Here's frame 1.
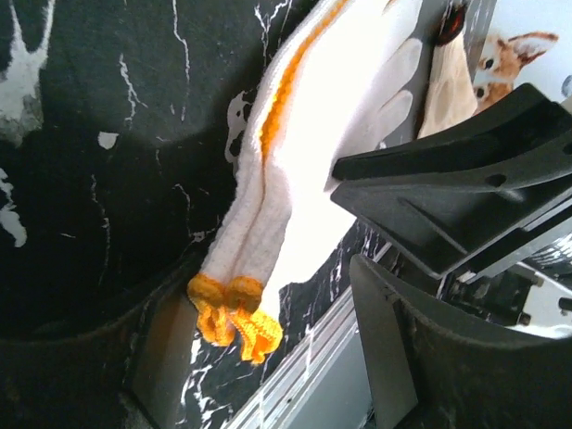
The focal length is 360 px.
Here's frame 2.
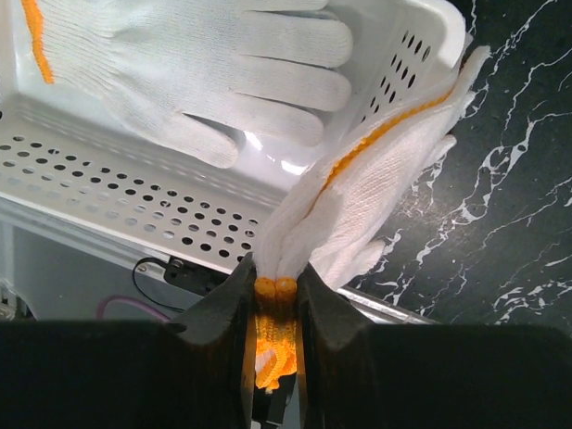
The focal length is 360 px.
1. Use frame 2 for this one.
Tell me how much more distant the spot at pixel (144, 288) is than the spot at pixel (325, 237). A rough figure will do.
Approx. 27 cm
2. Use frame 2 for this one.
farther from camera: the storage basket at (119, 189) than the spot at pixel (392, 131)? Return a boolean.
True
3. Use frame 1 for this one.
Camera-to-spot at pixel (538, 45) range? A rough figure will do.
Approx. 56 cm
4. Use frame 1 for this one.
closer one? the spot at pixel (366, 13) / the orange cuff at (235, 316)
The orange cuff at (235, 316)
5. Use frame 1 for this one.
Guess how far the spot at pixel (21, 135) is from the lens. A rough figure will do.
Approx. 8 cm
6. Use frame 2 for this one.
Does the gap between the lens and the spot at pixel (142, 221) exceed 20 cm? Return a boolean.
True
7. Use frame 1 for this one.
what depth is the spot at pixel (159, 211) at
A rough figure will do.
Approx. 13 cm
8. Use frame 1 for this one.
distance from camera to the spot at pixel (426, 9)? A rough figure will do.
Approx. 29 cm
